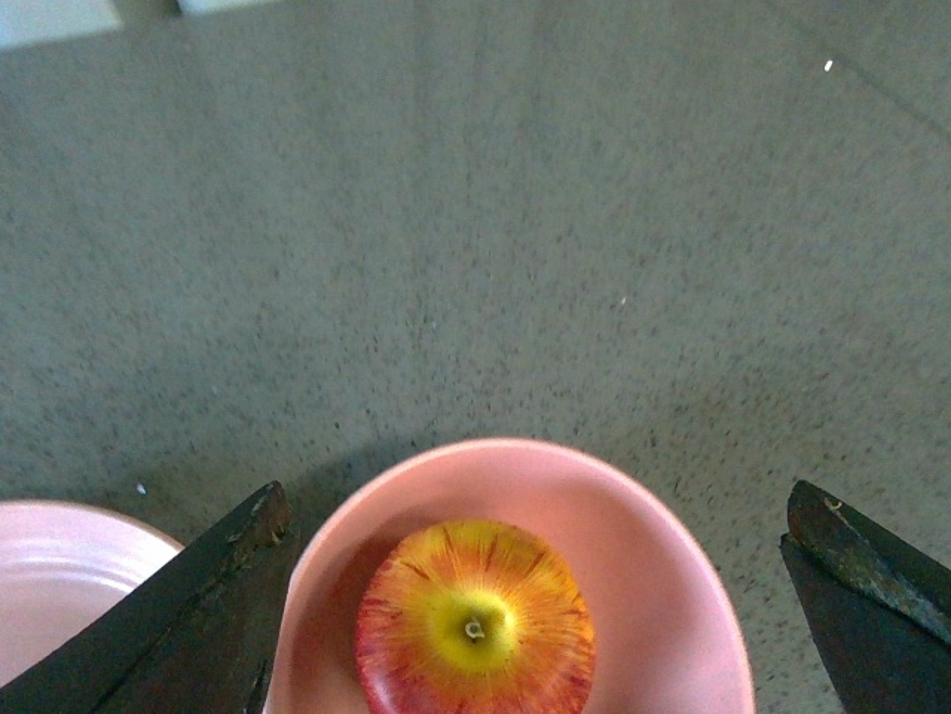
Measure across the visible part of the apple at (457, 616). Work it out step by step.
True size ≈ 6.3 cm
Edge pixels: (358, 616), (589, 616)
Apparent size = 589 - 358 = 231 px
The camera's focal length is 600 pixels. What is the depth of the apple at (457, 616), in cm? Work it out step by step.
Depth = focal length × true size / apparent size = 600 × 6.3 / 231 = 16.4 cm
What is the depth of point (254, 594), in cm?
8.5
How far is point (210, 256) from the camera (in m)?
0.299
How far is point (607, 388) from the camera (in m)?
0.275
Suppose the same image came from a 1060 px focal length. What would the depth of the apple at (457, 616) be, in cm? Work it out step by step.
Depth = focal length × true size / apparent size = 1060 × 6.3 / 231 = 28.9 cm
